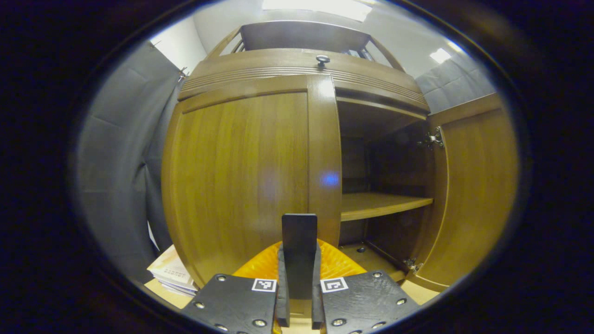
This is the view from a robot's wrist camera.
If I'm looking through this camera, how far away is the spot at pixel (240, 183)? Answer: The depth is 205 millimetres.
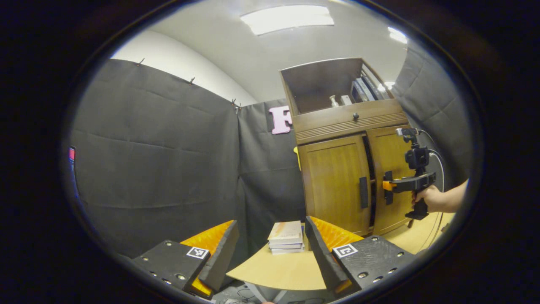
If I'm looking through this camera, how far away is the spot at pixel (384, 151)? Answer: The depth is 478 millimetres.
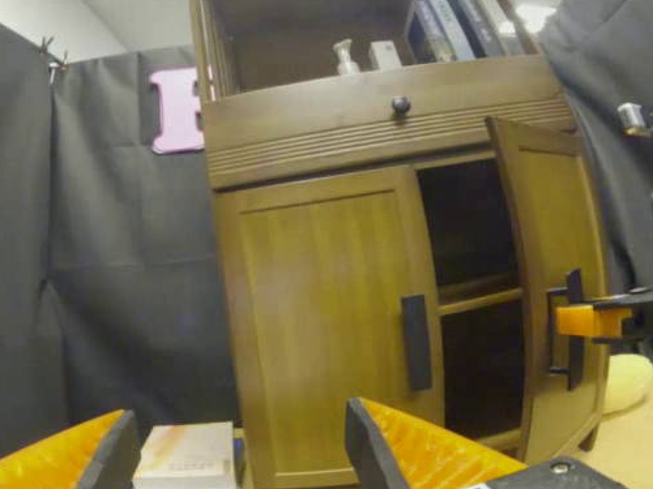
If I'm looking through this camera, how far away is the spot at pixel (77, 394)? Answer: The depth is 1138 millimetres.
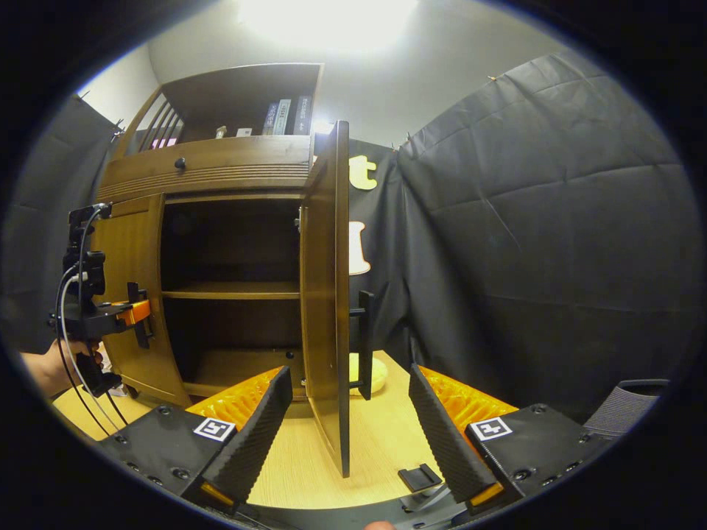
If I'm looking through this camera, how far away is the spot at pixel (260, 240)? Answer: The depth is 707 millimetres.
